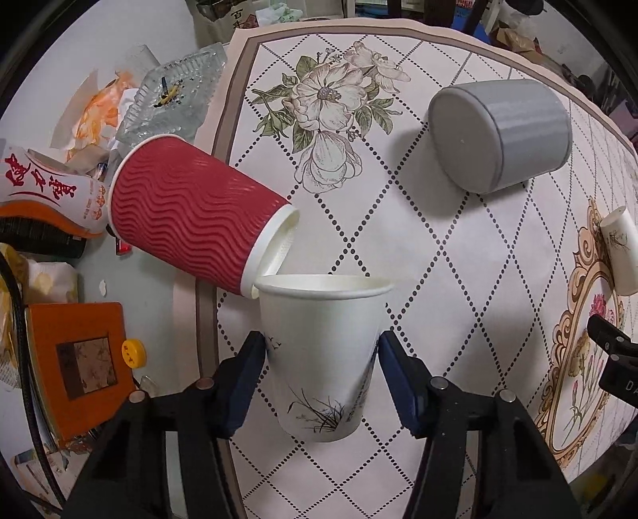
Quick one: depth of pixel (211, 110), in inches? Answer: I'd estimate 7.6 inches.
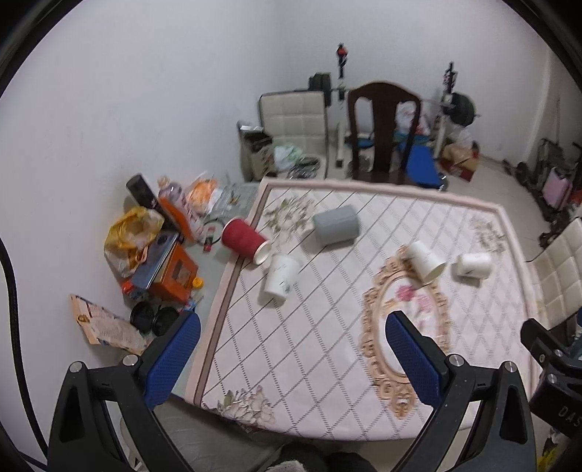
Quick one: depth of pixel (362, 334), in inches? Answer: I'd estimate 16.8 inches.
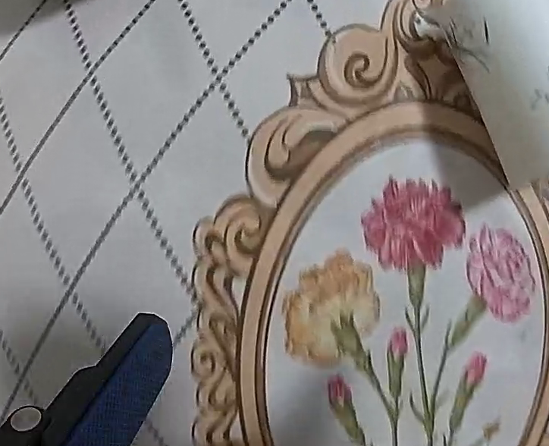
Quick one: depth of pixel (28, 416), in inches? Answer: I'd estimate 3.0 inches.
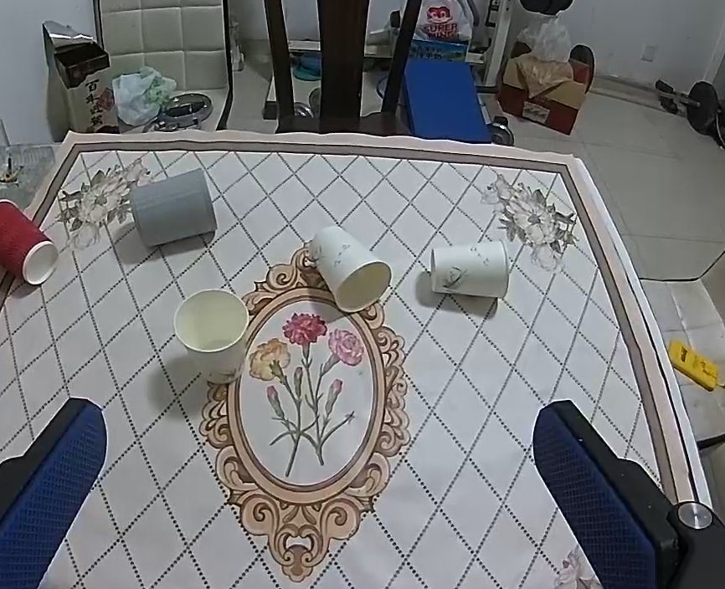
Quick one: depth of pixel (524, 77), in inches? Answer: I'd estimate 82.0 inches.
